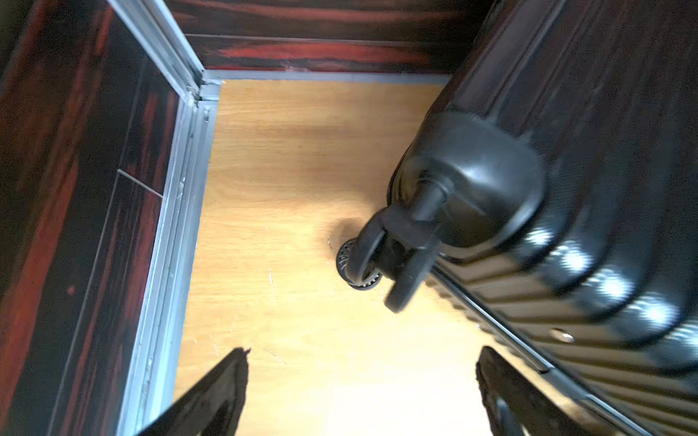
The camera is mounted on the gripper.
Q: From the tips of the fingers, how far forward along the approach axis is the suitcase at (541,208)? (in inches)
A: 2.2 in.
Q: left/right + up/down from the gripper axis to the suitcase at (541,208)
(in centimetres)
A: 10.1 cm right; 3.4 cm up.
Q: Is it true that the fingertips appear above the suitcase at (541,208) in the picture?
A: No.
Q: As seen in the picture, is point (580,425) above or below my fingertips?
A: Below.
